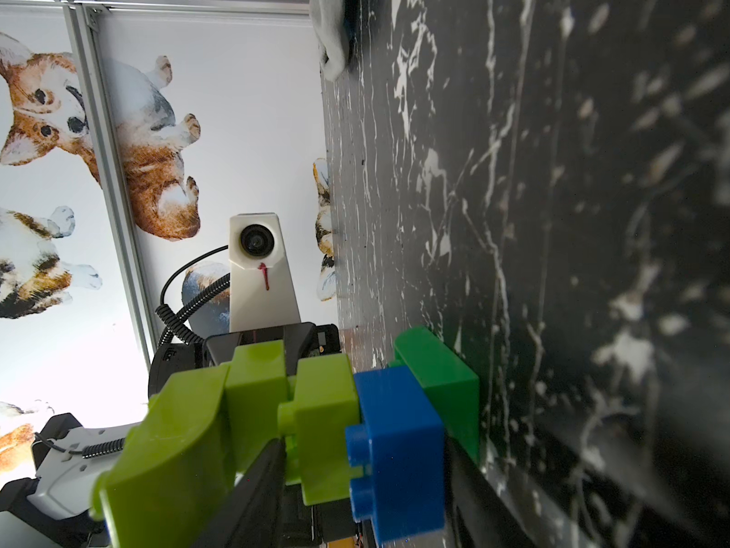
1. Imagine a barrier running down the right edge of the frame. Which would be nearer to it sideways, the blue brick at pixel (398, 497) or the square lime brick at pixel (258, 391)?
The blue brick
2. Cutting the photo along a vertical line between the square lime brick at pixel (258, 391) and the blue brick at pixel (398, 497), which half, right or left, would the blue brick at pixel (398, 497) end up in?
Right
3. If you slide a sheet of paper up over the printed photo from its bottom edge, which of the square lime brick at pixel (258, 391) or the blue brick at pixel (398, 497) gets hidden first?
The blue brick
